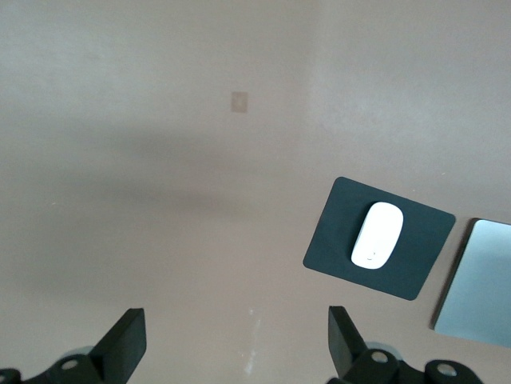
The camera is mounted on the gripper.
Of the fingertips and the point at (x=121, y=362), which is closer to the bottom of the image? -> The point at (x=121, y=362)
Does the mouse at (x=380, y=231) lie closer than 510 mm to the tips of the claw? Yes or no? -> Yes
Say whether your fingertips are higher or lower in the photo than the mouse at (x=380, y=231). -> Lower
